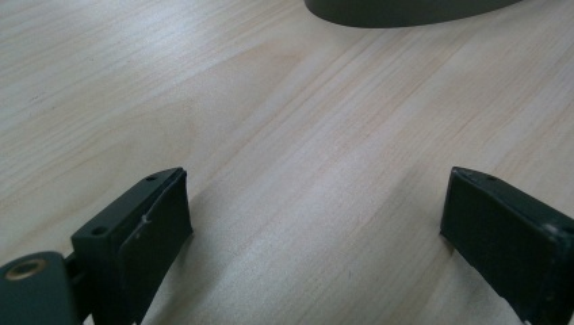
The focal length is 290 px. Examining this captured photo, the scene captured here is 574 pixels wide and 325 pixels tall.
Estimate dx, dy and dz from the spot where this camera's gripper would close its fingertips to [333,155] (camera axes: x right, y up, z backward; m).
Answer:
(0.013, 0.011, -0.028)

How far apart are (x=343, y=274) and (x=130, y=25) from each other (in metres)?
0.20

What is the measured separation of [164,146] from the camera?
0.15m

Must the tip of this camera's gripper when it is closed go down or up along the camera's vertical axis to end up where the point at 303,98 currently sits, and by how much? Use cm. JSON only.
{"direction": "up", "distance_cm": 4.2}

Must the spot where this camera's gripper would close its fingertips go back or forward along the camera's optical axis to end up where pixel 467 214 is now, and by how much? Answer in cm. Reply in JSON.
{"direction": "back", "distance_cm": 2.9}

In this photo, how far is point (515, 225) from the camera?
0.07 meters

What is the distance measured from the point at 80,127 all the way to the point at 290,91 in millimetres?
115

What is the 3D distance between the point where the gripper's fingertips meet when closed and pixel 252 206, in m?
0.03

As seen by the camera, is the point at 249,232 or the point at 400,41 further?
the point at 400,41

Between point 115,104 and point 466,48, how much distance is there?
207 millimetres

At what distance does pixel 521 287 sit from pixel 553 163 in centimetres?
10.3

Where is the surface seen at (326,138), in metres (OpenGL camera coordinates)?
(0.020, 0.012, -0.146)

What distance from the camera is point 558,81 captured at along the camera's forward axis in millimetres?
161

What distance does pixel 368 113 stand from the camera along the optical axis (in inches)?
6.04

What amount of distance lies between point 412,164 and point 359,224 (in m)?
0.04

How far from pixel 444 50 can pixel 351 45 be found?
0.06 m

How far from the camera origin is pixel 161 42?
0.613ft

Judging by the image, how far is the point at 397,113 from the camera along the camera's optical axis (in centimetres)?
15.3

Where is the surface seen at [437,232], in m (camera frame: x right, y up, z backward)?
(0.063, -0.029, -0.123)

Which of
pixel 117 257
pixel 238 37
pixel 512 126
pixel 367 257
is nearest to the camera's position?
pixel 117 257

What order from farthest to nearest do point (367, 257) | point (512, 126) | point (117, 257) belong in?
point (512, 126), point (367, 257), point (117, 257)

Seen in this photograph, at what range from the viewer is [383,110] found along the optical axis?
15.4 centimetres

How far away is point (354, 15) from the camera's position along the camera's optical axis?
0.18 metres

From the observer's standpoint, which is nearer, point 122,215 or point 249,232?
point 122,215

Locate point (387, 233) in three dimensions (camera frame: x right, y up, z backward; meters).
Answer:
(0.042, -0.030, -0.124)

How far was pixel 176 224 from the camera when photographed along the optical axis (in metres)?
0.09

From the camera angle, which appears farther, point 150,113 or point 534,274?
point 150,113
